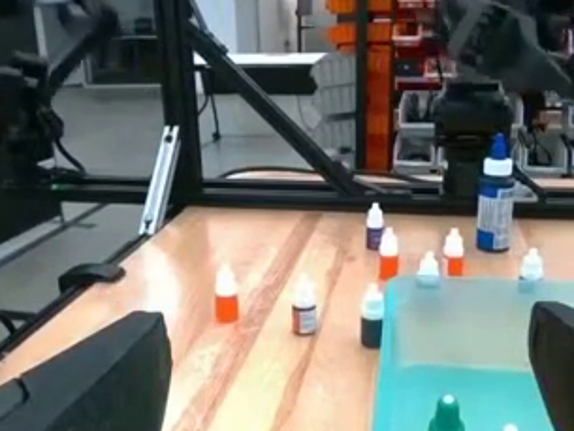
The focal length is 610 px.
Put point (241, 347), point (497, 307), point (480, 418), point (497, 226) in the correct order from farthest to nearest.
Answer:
1. point (497, 226)
2. point (241, 347)
3. point (497, 307)
4. point (480, 418)

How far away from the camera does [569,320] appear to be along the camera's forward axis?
0.094m

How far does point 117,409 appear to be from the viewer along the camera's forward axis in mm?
79

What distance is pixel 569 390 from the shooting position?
93 millimetres

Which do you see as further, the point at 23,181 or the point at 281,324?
the point at 23,181

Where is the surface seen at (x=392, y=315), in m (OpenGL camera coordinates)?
(0.069, -0.065, -0.399)

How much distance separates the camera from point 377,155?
2.416 metres

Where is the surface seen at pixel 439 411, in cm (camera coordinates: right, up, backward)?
(5.3, -6.8, -20.9)

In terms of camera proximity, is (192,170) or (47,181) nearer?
(192,170)

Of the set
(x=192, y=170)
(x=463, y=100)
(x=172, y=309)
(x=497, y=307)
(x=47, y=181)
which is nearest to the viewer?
(x=497, y=307)

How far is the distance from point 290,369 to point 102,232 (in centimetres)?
288.2

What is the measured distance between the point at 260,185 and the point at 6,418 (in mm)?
758

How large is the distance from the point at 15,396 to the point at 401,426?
0.334 metres

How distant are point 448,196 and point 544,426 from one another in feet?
1.338

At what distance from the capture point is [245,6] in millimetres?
4430

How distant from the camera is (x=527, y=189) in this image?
747mm

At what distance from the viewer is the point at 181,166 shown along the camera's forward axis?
79.3 cm

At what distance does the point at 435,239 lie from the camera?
0.662m

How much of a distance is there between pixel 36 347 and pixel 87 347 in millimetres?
433

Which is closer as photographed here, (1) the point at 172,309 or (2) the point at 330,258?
(1) the point at 172,309

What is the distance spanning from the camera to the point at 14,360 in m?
0.454

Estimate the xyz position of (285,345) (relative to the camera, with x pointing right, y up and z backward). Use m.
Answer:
(-0.001, -0.099, -0.466)

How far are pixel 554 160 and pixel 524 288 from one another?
1.961 metres
